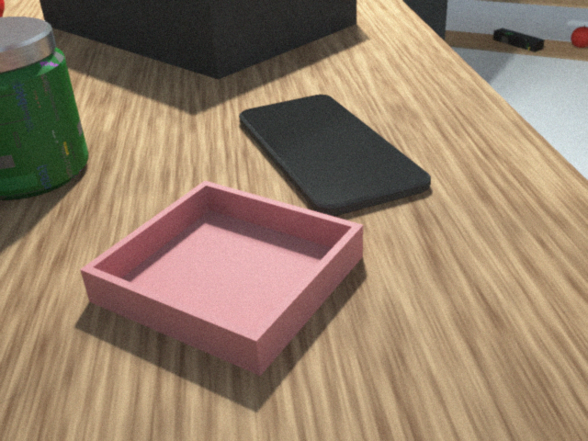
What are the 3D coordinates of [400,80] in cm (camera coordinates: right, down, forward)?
(9.1, -12.0, 55.6)

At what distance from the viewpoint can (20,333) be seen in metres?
0.31

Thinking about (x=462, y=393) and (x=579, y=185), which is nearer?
(x=462, y=393)

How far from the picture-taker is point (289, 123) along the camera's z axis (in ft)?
1.55

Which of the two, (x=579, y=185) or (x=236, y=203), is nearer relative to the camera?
(x=236, y=203)

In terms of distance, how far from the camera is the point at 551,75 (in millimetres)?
2226

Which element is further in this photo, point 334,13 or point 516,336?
point 334,13

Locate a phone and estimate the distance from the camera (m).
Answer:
(333,154), 0.429 m

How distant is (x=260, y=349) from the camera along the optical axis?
27.2 cm

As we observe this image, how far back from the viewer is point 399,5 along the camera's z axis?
2.463 ft

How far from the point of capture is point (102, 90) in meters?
0.57

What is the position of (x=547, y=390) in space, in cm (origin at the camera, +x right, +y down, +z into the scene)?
(10.2, 6.9, 26.4)

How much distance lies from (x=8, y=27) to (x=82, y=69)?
22.1cm

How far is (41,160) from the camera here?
40.5cm

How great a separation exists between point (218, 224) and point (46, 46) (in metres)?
0.15

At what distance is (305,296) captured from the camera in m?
0.30

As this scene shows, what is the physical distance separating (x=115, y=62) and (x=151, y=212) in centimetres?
29.6

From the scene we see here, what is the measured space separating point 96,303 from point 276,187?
13.9 cm
